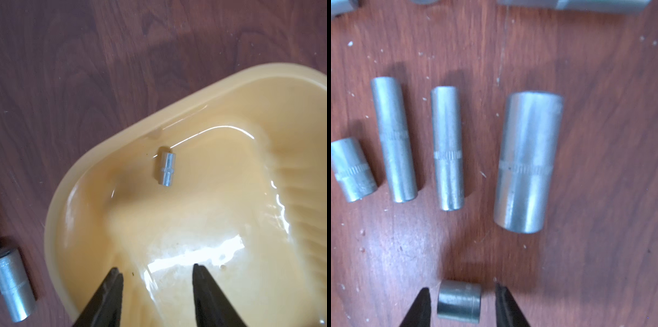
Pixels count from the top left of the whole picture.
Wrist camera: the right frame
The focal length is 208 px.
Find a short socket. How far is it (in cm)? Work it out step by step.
Pixel: (459, 302)
Opposite edges: (437, 298), (480, 304)
Size in the image = sqrt((480 - 437)^2 + (304 - 298)^2) = 43 px
Real size: about 2.0 cm
Depth = focal length * real size / size in the image = 208 * 2.0 / 43 = 9.7 cm
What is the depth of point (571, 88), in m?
0.080
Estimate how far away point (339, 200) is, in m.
0.102
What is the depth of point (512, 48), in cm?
7.9
